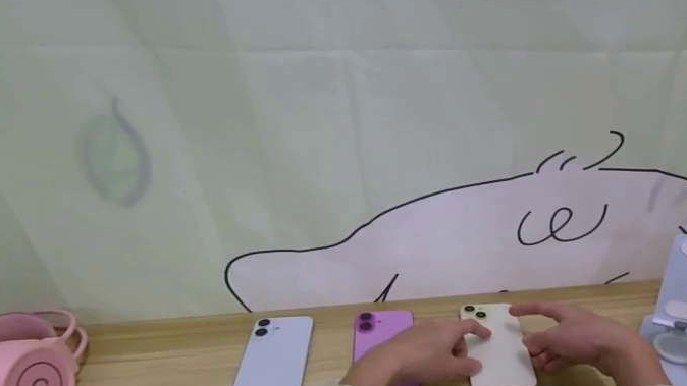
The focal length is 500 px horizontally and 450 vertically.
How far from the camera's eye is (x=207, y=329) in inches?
23.73

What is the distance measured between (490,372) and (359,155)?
290mm

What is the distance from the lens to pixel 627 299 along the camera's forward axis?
22.80 inches

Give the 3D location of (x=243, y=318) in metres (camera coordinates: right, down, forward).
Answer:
(-0.119, 0.169, 0.617)

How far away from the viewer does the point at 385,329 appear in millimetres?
565

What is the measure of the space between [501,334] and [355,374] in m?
0.212

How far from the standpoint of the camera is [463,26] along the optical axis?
1.571ft

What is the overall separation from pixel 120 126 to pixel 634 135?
0.529 m

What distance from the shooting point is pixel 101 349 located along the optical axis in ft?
1.951

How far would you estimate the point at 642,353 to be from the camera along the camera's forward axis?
360 millimetres

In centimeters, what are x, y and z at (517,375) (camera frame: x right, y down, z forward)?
(18.0, 21.1, 47.8)

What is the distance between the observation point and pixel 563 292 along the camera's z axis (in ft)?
2.043

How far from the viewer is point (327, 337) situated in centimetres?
57.6

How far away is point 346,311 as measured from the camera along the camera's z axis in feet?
2.010

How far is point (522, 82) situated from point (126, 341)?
1.767ft

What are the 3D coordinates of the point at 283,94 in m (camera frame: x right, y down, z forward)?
(-0.054, -0.102, 0.513)

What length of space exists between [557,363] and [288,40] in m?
0.445
